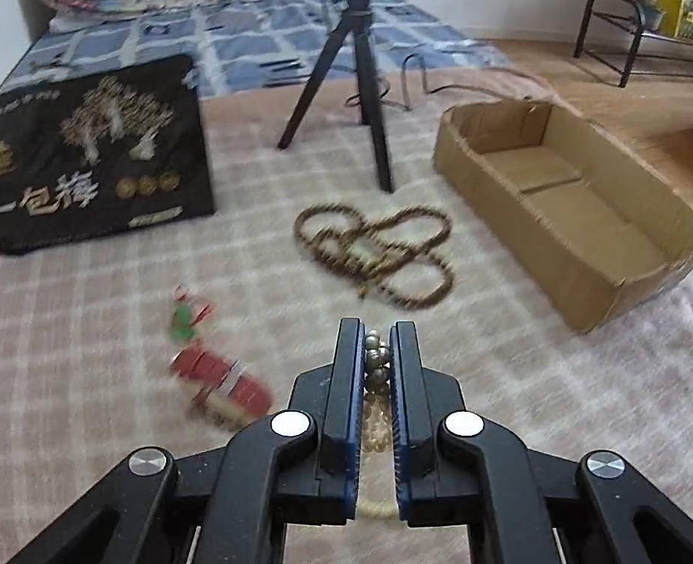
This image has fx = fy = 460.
1. So how far away from us is the spot at pixel [520, 19] in this picture? A rough figure will do.
1789mm
2. Give the depth of the spot at pixel [443, 244] relative to the camera. A rough figure will do.
394mm
3. Which is closest to the camera between the spot at pixel [191, 472] and the spot at pixel [289, 315]?
the spot at pixel [191, 472]
4. From the spot at pixel [272, 321], how far is the spot at pixel [289, 315]? A rough figure will do.
14mm
5. Need depth of the spot at pixel [272, 321] from the camera. A rough figure will do.
332mm
6. Using depth, how far is the spot at pixel [520, 19] from the spot at pixel [191, 472]? A rough figure will do.
2283mm
7. From where this photo was taken, how far away is the spot at pixel [195, 154]? A rough figure will do.
361mm
8. Please give distance of the spot at pixel [584, 197] from the spot at pixel [195, 154]. A rough figure will do.
393mm
